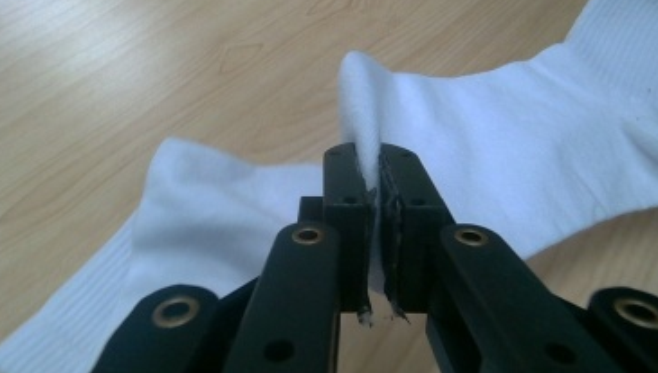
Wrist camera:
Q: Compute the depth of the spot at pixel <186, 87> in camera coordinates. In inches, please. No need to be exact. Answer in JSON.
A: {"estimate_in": 8}
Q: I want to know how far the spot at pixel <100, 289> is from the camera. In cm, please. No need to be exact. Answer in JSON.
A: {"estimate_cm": 16}
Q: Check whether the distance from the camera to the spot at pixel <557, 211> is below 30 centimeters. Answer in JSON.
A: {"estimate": true}
